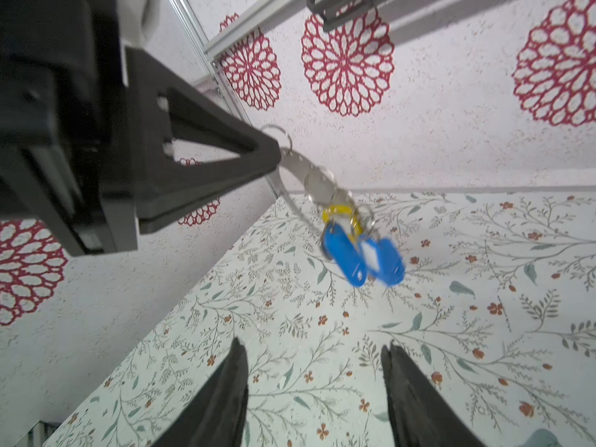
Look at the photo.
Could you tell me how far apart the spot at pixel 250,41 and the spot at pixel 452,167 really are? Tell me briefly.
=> The distance is about 53.8 cm.
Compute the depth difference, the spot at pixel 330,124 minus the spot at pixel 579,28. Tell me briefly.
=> By about 32.4 cm.
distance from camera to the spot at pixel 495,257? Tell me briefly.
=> Looks like 33.8 cm.
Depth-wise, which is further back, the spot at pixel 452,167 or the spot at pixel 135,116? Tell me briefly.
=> The spot at pixel 452,167 sits farther back.
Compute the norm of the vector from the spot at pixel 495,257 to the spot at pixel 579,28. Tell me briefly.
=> ~29.9 cm
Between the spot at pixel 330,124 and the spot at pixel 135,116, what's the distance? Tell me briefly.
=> Roughly 56.8 cm in a straight line.
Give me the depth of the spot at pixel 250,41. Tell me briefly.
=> Maybe 60.1 cm.
